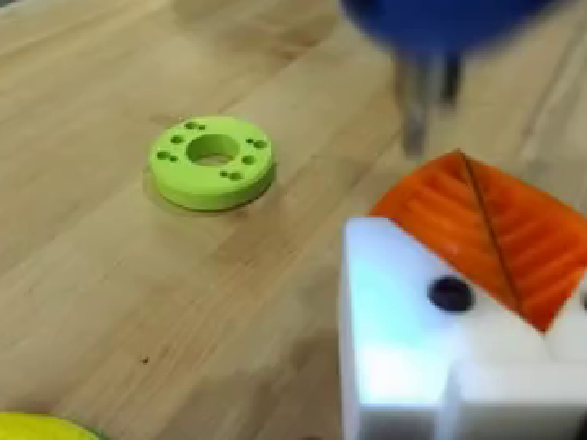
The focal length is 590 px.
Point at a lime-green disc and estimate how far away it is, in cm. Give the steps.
Location: (212, 165)
Edge pixels: (149, 162), (273, 162)
Apparent size = 273 - 149 = 124 px
Physical size: about 8.7 cm
Depth = focal length * physical size / apparent size = 590 * 8.7 / 124 = 41.4 cm
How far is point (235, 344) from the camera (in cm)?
32.8
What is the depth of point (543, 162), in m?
0.473
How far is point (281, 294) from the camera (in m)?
0.357
